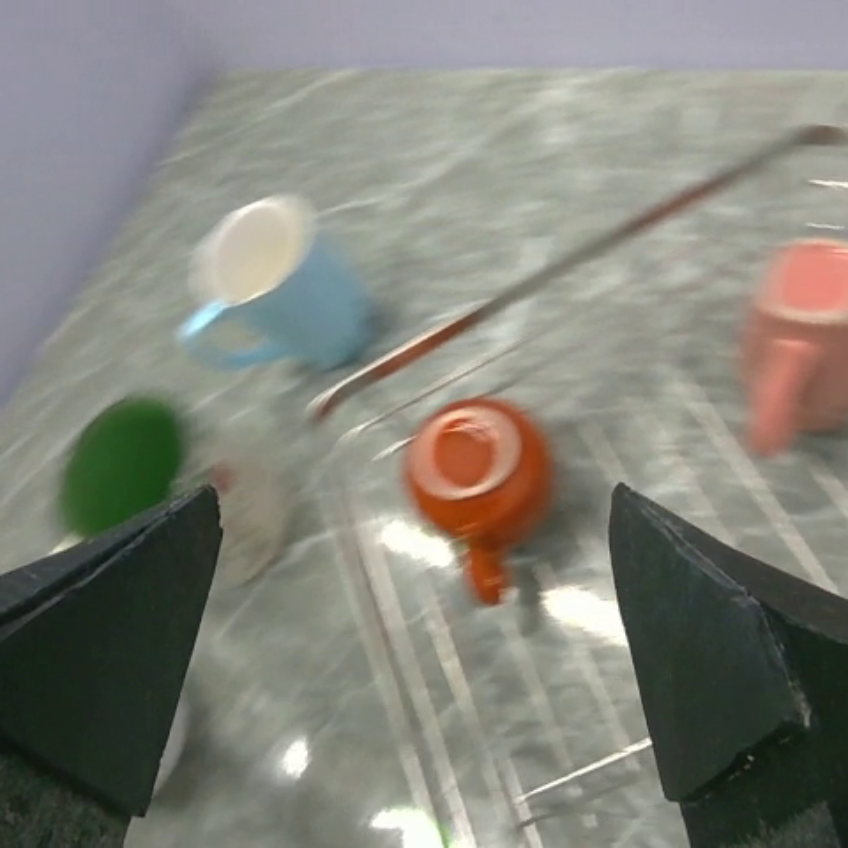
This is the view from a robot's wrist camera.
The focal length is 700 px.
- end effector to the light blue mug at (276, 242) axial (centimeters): 31.9
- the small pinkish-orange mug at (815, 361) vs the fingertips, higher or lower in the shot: higher
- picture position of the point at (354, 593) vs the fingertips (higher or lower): lower
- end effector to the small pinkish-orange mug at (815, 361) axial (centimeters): 13.2
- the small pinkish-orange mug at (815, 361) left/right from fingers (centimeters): right 17.0
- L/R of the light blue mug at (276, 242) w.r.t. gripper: left
